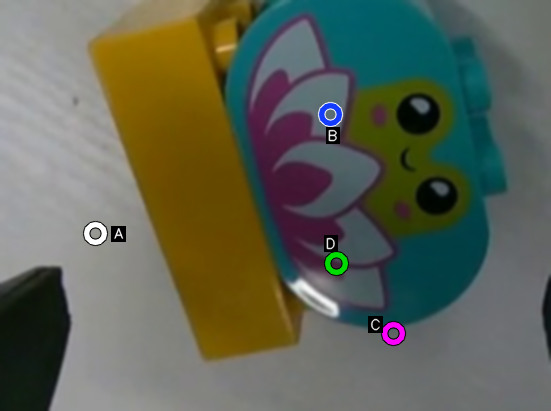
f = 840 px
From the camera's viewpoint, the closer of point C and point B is point B.
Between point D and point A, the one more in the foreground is point D.
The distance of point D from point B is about 2.8 centimetres.
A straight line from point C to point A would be 7.0 centimetres long.
